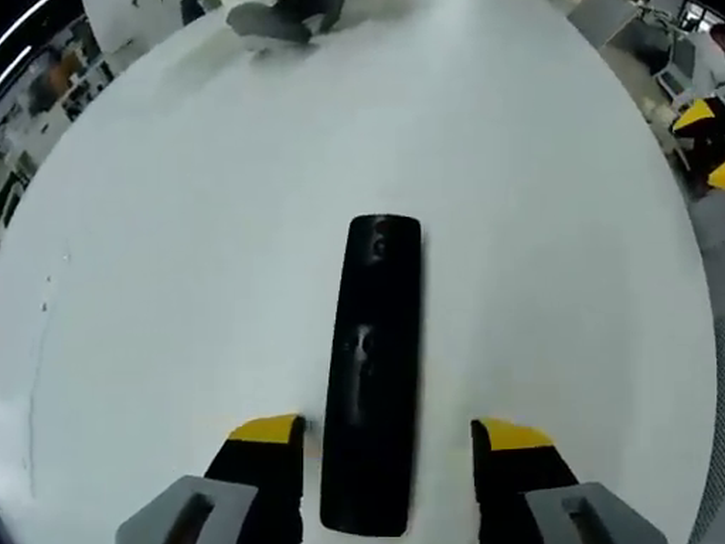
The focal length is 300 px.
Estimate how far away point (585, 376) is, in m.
0.13
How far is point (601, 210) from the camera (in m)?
0.17
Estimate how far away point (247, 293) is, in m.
0.15
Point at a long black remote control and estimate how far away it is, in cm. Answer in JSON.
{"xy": [373, 383], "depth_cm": 10.7}
